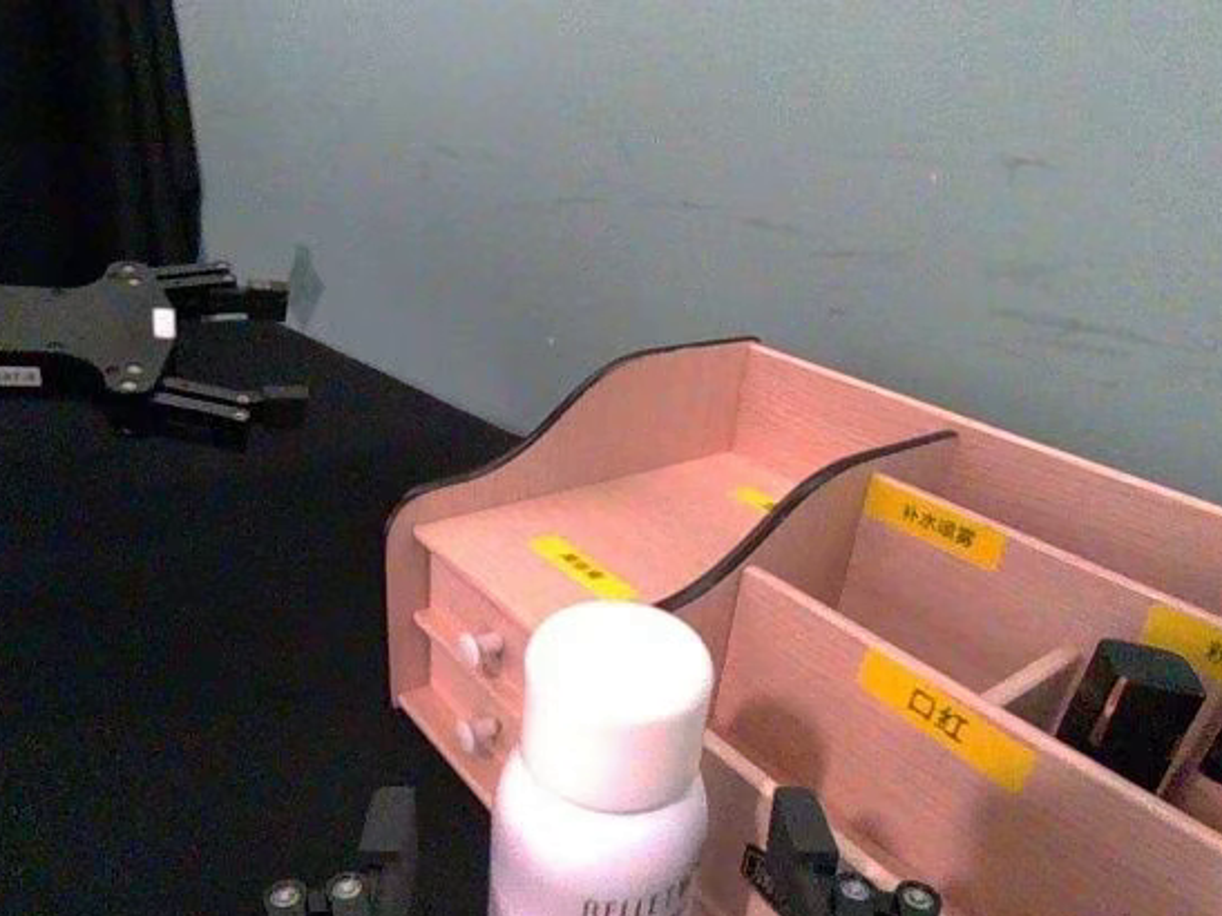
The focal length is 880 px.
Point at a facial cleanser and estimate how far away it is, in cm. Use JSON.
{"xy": [597, 829], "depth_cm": 15.9}
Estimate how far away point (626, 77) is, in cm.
49.8
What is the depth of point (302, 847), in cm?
30.2
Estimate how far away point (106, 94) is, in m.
0.84
